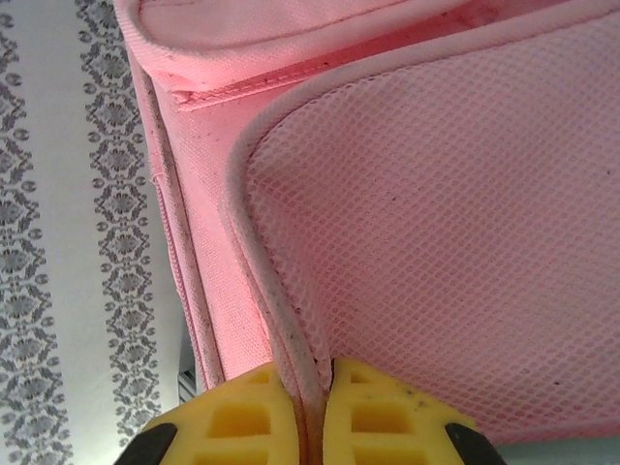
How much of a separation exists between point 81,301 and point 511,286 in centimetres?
57.5

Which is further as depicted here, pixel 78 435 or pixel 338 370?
pixel 78 435

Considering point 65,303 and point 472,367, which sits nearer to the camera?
point 472,367

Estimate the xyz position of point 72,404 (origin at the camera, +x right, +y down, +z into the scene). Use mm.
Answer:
(-344, 243, 545)

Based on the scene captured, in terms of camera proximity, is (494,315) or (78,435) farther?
(78,435)

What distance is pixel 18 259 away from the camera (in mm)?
468

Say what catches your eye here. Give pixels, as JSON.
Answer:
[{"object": "pink mesh panel", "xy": [446, 214]}]

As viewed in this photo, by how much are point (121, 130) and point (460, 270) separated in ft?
1.77

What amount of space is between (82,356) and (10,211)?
0.23 m

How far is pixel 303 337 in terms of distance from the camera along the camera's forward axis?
0.08 metres

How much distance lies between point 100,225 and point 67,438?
1.041 ft

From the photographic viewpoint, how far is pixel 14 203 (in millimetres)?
454

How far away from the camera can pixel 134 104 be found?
52.1 centimetres

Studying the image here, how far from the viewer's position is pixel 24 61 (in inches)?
17.09

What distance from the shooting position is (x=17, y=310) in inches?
18.80

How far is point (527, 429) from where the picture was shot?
0.09m

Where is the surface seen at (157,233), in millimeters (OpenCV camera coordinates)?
(-234, -4, 583)

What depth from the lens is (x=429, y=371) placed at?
94 millimetres
